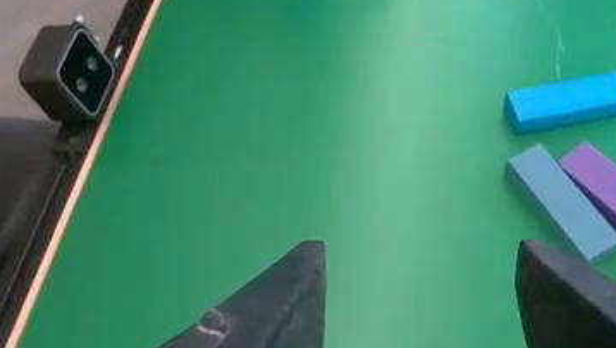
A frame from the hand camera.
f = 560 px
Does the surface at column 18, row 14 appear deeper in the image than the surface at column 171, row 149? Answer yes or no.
Yes

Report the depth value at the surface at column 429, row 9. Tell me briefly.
It's 409 millimeters away.

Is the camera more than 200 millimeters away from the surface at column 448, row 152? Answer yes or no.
Yes

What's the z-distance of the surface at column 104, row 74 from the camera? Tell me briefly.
399 millimeters or so.

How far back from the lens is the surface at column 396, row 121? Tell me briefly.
360 millimeters from the camera.

